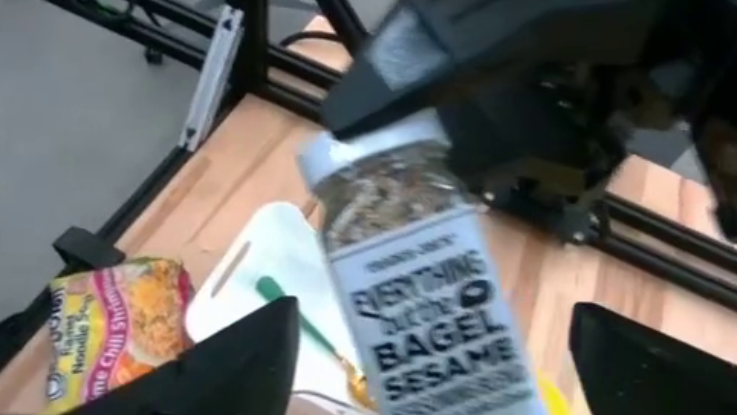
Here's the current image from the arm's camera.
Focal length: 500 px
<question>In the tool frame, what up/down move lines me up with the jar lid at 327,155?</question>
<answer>Up: 30mm</answer>
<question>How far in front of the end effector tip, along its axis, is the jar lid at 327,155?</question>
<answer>32mm</answer>
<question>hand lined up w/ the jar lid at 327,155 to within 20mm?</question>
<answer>No</answer>
